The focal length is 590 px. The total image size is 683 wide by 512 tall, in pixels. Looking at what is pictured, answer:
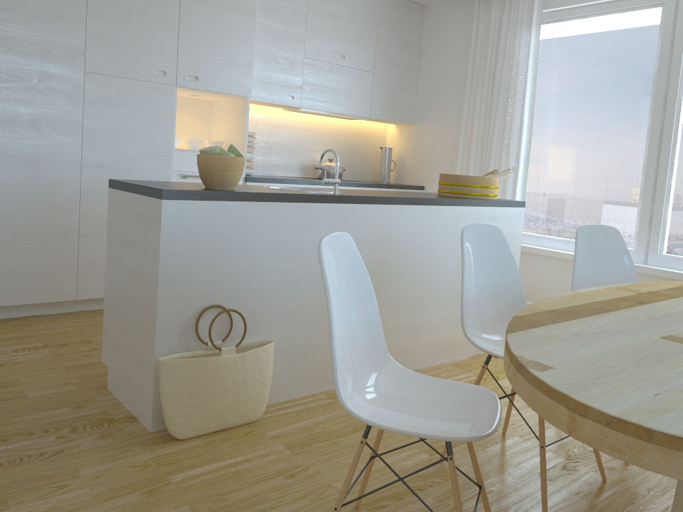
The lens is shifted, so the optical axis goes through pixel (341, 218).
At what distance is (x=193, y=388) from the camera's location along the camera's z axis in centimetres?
224

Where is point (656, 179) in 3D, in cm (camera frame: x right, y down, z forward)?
(226, -28, 422)

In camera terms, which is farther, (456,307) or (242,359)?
(456,307)

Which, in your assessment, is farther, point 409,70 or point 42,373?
point 409,70

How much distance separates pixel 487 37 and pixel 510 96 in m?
0.61

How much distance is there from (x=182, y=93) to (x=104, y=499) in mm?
3200

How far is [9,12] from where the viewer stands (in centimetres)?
338

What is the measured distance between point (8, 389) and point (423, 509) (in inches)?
73.6

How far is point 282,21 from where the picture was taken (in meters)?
4.77

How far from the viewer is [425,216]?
10.4 ft

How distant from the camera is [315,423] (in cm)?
249

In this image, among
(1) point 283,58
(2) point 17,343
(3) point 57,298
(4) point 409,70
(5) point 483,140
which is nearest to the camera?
(2) point 17,343

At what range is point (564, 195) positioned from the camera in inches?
187

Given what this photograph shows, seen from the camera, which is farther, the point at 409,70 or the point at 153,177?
the point at 409,70

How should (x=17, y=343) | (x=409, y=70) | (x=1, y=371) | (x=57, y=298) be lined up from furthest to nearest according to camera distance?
(x=409, y=70), (x=57, y=298), (x=17, y=343), (x=1, y=371)

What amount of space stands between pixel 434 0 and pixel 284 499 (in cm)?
482

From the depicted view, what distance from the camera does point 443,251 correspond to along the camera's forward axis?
3.29 m

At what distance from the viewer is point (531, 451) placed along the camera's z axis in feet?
7.82

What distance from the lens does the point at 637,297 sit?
1.95m

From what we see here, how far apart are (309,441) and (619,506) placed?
1124 millimetres

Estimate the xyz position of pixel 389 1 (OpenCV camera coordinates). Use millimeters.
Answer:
(449, -2017, 5482)

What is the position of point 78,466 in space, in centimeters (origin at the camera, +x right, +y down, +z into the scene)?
(-90, 85, 202)

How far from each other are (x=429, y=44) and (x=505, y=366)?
4898 mm
